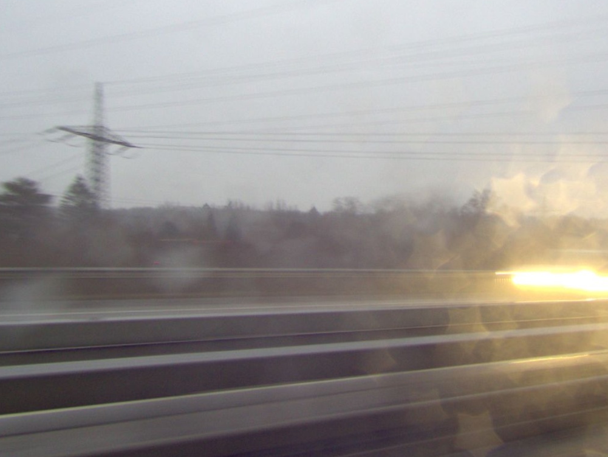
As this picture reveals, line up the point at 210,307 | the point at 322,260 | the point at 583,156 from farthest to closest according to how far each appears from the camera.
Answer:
the point at 322,260 → the point at 583,156 → the point at 210,307

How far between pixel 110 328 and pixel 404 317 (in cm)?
235

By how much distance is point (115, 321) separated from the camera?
3827 millimetres

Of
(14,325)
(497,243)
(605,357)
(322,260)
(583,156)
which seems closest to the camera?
(14,325)

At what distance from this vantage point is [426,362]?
3.42 metres

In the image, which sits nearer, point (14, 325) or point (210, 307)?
point (14, 325)

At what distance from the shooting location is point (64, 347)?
3887mm

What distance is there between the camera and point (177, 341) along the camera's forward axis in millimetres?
4243

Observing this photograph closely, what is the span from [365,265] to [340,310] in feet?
52.7

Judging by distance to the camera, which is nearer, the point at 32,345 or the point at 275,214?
the point at 32,345

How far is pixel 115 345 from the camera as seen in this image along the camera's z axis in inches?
154

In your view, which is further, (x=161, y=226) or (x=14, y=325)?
(x=161, y=226)

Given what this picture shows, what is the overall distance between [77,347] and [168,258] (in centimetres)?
1666

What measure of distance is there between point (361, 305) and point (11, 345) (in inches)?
96.6

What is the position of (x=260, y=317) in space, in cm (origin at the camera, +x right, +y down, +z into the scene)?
(-31, 62, 431)

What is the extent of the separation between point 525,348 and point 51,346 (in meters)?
3.04

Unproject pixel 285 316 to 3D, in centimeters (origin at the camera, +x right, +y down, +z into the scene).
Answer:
(-13, 62, 437)

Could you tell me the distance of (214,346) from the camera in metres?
4.23

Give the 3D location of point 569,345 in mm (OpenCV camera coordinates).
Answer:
(1832, 779, 4025)

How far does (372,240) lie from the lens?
2545 cm

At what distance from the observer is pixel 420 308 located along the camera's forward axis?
504 centimetres

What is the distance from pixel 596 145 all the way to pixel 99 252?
647 inches

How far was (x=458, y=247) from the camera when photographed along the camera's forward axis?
26.4m
